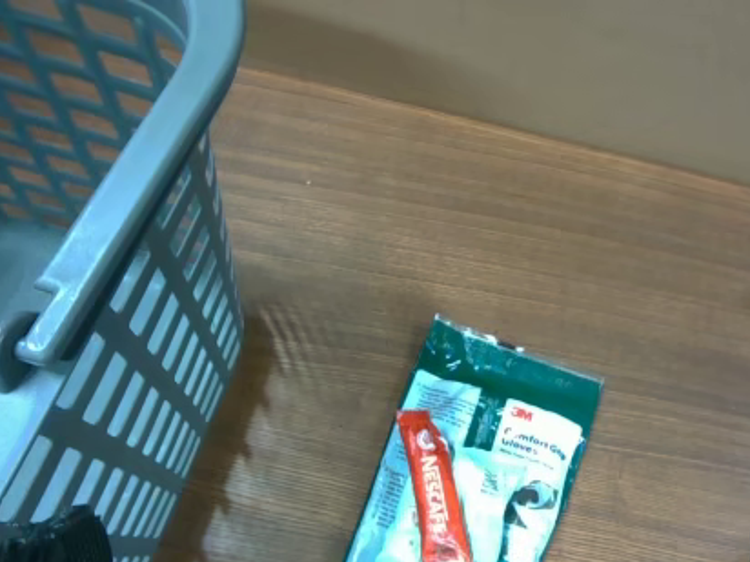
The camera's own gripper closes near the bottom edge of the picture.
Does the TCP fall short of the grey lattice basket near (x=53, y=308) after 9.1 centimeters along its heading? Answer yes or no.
No.
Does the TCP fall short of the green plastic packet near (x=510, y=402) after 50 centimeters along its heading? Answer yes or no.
No.
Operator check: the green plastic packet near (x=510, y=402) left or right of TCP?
Right.
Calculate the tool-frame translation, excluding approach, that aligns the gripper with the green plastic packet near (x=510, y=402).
4.6 centimeters right, 16.7 centimeters down.
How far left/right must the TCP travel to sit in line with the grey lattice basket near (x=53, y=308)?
10.0 centimeters left.
